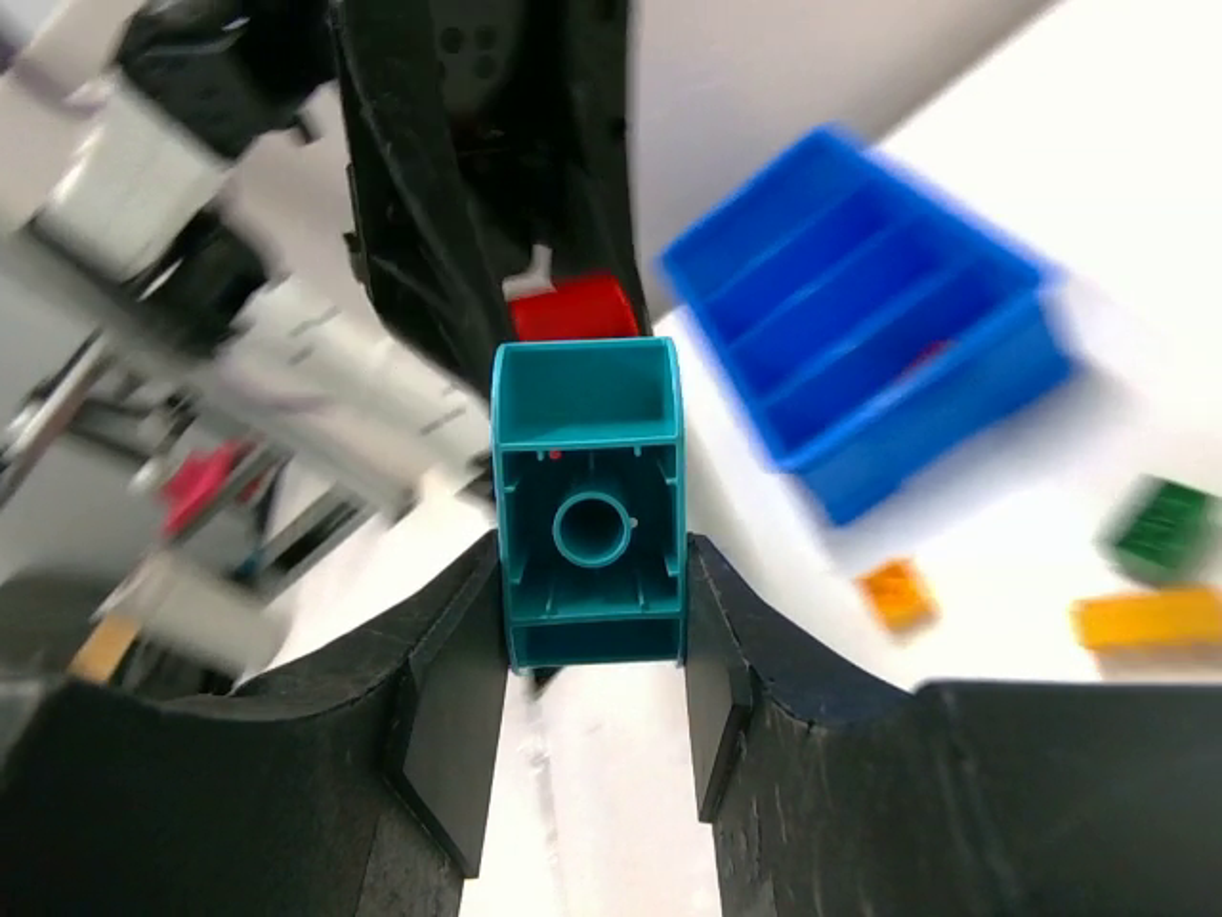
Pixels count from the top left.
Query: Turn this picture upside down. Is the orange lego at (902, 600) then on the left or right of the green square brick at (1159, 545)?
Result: right
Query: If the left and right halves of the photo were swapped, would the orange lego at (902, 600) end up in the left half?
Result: yes
